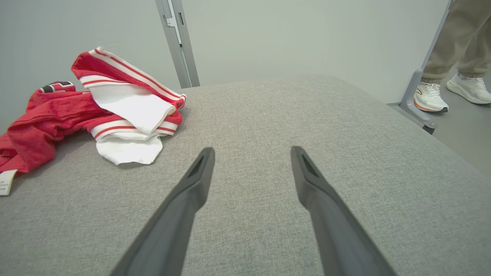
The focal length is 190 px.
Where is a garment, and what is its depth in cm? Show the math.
Location: (128, 93)
Edges: (74, 62), (167, 115)
Size in the image = √((167 − 74)² + (115 − 62)²) = 107 px
True size ≈ 13.8 cm
Depth = focal length × true size ÷ size in the image = 190 × 13.8 ÷ 107 = 24.5 cm
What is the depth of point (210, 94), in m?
0.402
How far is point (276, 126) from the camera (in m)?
0.287
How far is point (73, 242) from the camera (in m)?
0.169
